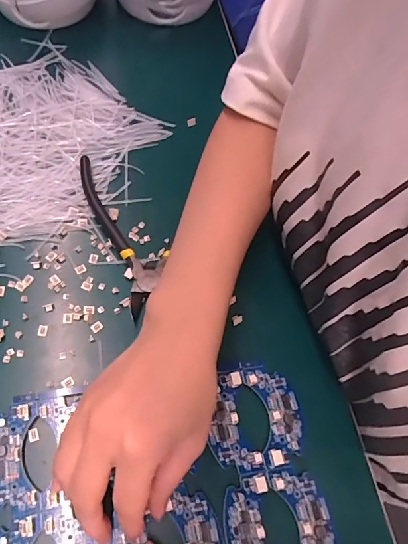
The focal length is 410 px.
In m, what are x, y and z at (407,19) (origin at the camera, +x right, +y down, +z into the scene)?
(0.085, -0.108, 0.191)

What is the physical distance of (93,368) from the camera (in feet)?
0.894

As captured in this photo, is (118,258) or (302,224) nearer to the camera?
(302,224)

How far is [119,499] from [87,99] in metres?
0.339

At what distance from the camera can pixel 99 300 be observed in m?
0.297

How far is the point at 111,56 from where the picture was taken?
1.402 feet

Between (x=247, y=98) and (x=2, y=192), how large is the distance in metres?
0.202

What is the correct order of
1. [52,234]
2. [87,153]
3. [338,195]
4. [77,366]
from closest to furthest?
[338,195], [77,366], [52,234], [87,153]

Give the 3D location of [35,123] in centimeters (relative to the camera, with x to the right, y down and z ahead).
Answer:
(-15.5, -13.3, 35.3)

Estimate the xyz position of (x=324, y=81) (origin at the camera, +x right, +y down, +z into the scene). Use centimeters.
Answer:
(5.9, -9.7, 22.1)

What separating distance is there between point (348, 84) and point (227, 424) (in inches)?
8.19

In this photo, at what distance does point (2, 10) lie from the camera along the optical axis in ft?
1.347

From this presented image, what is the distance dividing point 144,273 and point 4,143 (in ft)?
0.582

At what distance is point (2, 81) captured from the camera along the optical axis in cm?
37.2

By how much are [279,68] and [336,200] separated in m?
0.098

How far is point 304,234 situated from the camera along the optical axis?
0.897ft

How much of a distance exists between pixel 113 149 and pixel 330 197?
20.6 cm

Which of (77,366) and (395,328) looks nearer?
(395,328)

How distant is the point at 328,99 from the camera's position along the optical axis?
0.739 ft

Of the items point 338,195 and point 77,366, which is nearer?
point 338,195

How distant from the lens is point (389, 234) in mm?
212

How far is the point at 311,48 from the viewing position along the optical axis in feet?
0.712

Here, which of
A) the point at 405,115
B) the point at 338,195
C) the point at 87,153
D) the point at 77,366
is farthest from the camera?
the point at 87,153
